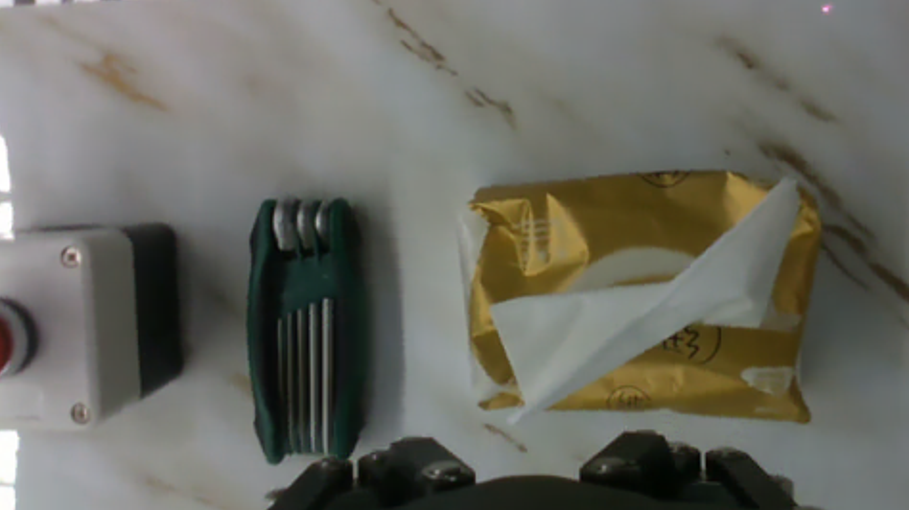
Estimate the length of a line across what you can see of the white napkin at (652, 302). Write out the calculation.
Physical size: about 10.1 cm
Endpoints: (511, 364), (784, 246)
Size in the image = sqrt((784 - 511)^2 + (364 - 246)^2) = 297 px
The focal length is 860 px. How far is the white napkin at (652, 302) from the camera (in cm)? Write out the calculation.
Depth = focal length * physical size / size in the image = 860 * 10.1 / 297 = 29.2 cm
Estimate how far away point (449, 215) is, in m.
0.373
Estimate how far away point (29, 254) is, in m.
0.314
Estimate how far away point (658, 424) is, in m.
0.371
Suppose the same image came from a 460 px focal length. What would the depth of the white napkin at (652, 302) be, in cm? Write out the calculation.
Depth = focal length * physical size / size in the image = 460 * 10.1 / 297 = 15.6 cm
